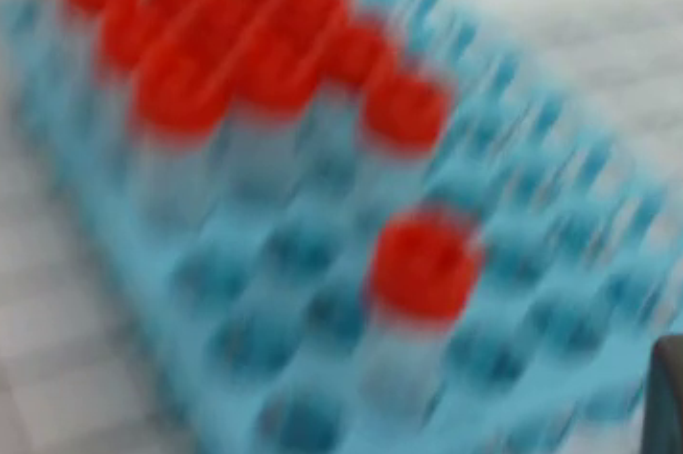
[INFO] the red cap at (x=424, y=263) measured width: 27 mm.
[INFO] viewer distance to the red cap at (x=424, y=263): 300 mm.
